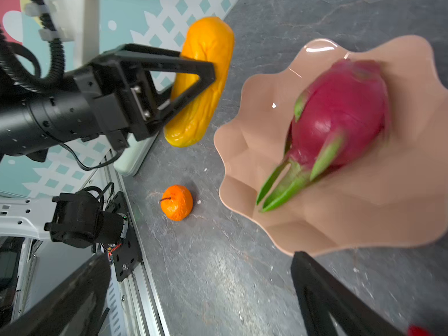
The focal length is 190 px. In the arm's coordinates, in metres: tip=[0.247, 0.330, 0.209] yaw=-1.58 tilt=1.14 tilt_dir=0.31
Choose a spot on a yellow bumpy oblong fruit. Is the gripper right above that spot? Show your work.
Yellow bumpy oblong fruit: pixel (209, 37)
Going straight down, the gripper lands at: (293, 278)
Gap right in the picture ≈ 0.018 m, after correcting for the viewing angle (in raw pixels, the point is left of the landing spot)
Gap up in the picture ≈ 0.165 m
Picture right, in the arm's axes = (cos(yaw), sin(yaw)) = (cos(-1.58), sin(-1.58)) = (-0.009, -1.000)
Picture up, in the arm's axes = (-sin(yaw), cos(yaw)) = (1.000, -0.009)
Move = gap right × picture right + gap up × picture up = 0.018 × (-0.009, -1.000) + 0.165 × (1.000, -0.009) = (0.165, -0.019) m
Goal = tip + move = (0.247, 0.330) + (0.165, -0.019) = (0.412, 0.311) m
Length of the move = √(0.165² + (-0.019)²) = 0.166 m
Lined up (within 0.02 m)? 0.166 ≥ 0.02, so no
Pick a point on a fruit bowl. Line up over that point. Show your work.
Fruit bowl: pixel (380, 202)
Going straight down, the gripper lands at: (293, 278)
Gap right in the picture ≈ 0.102 m
Gap up in the picture ≈ 0.054 m
Picture right, in the arm's axes = (cos(yaw), sin(yaw)) = (cos(-1.58), sin(-1.58)) = (-0.009, -1.000)
Picture up, in the arm's axes = (-sin(yaw), cos(yaw)) = (1.000, -0.009)
Move = gap right × picture right + gap up × picture up = 0.102 × (-0.009, -1.000) + 0.054 × (1.000, -0.009) = (0.053, -0.102) m
Goal = tip + move = (0.247, 0.330) + (0.053, -0.102) = (0.300, 0.228) m
Length of the move = √(0.053² + (-0.102)²) = 0.115 m
Already lined up (within 0.02 m)? 0.115 ≥ 0.02, so no
